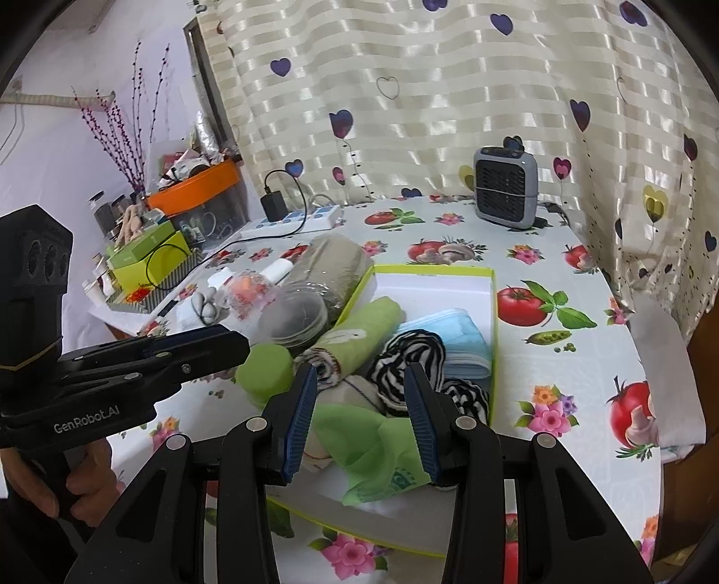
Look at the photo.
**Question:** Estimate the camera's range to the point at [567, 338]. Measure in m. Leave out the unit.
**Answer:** 0.22

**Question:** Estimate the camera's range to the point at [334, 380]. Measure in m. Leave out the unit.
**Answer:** 0.19

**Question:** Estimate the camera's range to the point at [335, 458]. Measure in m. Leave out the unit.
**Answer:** 0.17

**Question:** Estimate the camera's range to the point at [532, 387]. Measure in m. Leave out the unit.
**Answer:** 0.20

